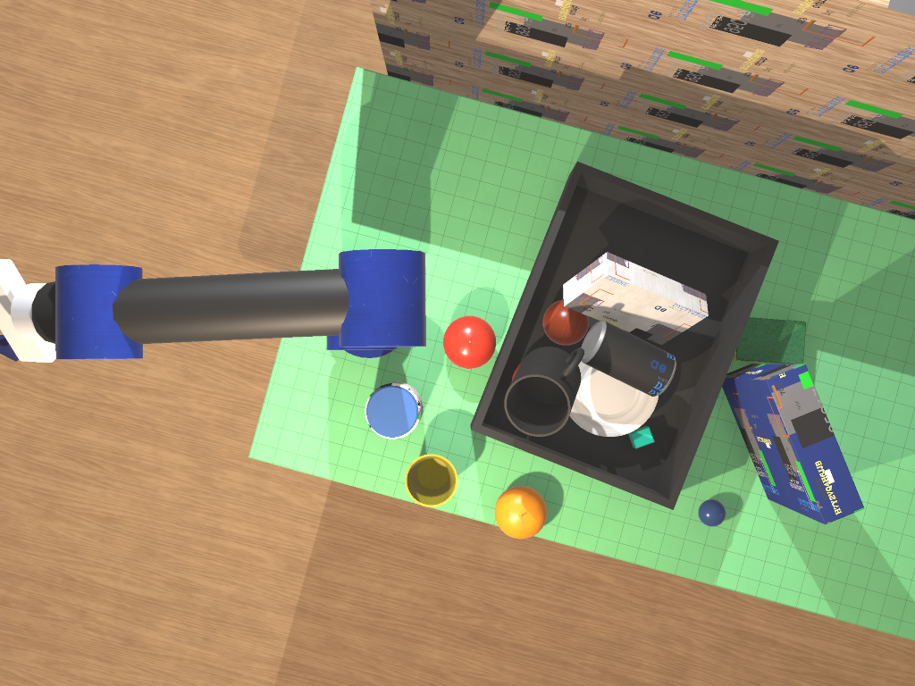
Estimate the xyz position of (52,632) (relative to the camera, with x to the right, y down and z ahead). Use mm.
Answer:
(-907, 649, 2630)

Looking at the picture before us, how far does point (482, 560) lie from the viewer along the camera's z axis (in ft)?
8.633

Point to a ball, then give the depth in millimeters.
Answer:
(565, 324), 1674 millimeters

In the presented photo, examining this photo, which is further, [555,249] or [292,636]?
[292,636]

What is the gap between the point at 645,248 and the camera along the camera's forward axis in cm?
174.2

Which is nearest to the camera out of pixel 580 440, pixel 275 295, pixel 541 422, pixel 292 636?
pixel 275 295

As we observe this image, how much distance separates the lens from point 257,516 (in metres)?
2.633

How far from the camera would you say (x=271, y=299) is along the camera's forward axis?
1.279 meters

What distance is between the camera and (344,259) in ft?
4.187

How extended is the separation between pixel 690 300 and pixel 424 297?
1.641 feet

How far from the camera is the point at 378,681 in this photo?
8.620 feet

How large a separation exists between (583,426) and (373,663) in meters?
1.167

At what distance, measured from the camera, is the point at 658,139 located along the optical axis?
7.063 feet

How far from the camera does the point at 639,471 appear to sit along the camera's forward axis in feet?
5.697

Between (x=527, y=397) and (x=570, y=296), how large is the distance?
0.513 feet

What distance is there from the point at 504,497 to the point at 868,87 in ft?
2.443

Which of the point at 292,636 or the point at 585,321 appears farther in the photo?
the point at 292,636

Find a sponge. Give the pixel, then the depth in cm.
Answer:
(772, 341), 170.5 cm

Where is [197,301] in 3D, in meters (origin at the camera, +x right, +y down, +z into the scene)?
(-0.285, -0.046, 1.288)
